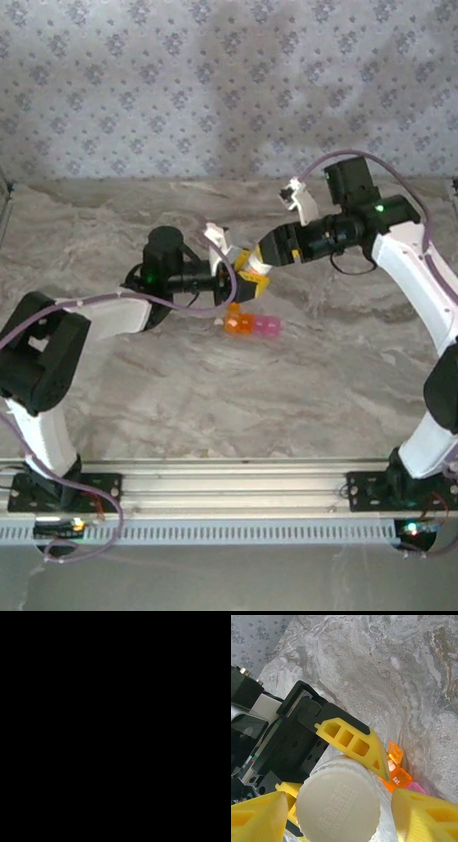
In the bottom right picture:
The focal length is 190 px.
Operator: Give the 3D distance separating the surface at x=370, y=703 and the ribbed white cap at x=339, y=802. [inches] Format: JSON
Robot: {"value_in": 12.1}
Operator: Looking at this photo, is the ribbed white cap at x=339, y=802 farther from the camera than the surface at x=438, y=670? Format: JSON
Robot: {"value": false}
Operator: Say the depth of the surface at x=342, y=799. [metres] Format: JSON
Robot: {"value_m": 0.085}
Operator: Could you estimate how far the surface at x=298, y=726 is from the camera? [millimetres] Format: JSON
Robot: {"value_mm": 151}
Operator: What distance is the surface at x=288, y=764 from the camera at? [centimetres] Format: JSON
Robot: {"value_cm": 16.0}
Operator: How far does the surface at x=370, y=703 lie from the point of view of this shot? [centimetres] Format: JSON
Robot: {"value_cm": 37.5}
